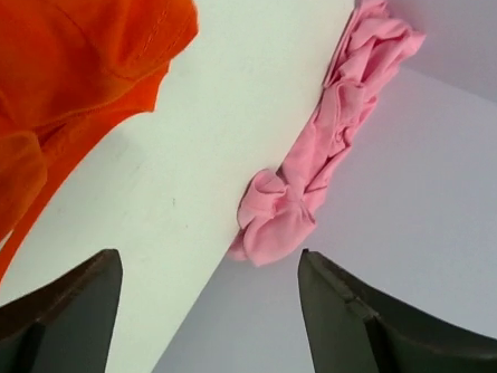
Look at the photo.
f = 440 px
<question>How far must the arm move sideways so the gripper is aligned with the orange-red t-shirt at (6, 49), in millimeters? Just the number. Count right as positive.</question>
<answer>-57</answer>
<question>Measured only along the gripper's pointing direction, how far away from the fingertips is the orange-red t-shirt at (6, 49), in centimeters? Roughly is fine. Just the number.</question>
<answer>3</answer>
